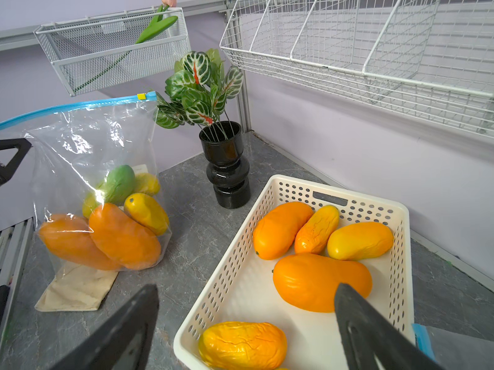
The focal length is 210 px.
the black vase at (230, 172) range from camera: 0.462 meters
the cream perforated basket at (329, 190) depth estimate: 0.408 meters
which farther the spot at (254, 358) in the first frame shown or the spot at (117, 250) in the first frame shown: the spot at (117, 250) in the first frame shown
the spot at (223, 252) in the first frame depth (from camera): 0.439 meters
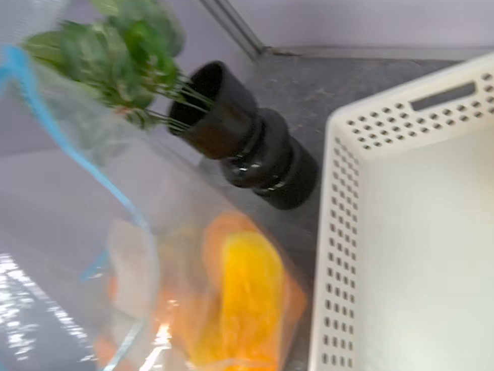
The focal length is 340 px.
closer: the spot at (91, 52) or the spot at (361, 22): the spot at (91, 52)
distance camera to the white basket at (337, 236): 0.340 meters
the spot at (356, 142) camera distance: 0.400 meters
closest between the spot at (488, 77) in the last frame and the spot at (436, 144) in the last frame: the spot at (488, 77) in the last frame
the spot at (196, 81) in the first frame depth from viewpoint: 0.342 meters
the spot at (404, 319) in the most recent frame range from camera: 0.305 meters
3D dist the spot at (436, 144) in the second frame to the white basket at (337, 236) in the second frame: 0.158 meters
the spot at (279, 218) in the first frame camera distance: 0.404 meters
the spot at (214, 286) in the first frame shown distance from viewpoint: 0.322 meters
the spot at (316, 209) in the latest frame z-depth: 0.445 meters
